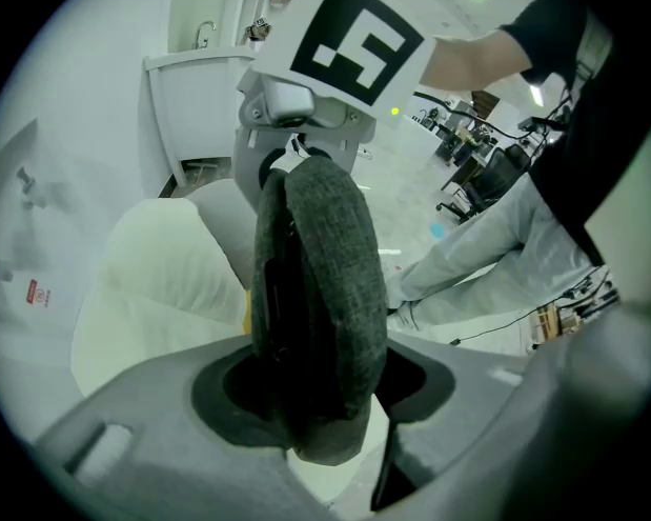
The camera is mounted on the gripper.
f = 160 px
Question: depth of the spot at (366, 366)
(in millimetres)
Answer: Roughly 63 mm.

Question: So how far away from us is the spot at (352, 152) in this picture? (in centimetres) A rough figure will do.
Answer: I'd estimate 13 cm.

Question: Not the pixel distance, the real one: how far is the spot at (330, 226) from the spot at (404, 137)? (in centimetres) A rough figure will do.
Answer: I get 303 cm.

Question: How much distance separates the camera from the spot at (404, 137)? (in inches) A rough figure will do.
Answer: 78 in.

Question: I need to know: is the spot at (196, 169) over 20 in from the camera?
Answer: Yep

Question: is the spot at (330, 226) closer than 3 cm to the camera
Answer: Nope

